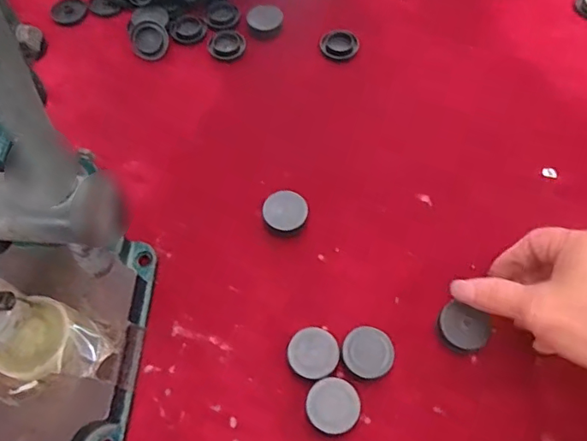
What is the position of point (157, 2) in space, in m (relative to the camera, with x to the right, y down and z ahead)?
(-0.127, -0.202, 0.484)

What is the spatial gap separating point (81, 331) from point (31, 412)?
5.4 centimetres

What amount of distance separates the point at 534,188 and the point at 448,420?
0.190 meters

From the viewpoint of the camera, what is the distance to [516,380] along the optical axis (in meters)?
0.339

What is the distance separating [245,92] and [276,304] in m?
0.196

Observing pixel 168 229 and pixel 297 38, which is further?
pixel 297 38

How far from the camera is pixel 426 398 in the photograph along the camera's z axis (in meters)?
0.336

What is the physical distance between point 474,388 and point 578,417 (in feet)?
0.208

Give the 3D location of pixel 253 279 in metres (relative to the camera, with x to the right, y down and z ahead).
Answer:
(-0.029, 0.042, 0.374)

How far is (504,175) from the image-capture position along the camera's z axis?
415 mm

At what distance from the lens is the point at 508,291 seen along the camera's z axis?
0.996 feet

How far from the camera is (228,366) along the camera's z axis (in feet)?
1.144

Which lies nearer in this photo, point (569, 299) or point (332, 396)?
point (569, 299)

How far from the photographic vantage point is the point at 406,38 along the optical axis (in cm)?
48.3

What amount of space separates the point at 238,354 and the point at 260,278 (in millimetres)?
55

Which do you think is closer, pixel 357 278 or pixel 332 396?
pixel 332 396

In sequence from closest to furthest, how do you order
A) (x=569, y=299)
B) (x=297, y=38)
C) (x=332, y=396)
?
(x=569, y=299) → (x=332, y=396) → (x=297, y=38)

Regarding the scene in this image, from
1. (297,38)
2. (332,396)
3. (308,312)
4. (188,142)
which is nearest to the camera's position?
(332,396)

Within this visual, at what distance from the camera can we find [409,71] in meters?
0.467

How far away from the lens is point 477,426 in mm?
328

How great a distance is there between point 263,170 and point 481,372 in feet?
0.704

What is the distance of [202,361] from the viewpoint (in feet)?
1.149

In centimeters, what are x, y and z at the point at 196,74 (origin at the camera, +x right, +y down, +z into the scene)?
(-8.7, -13.1, 47.1)
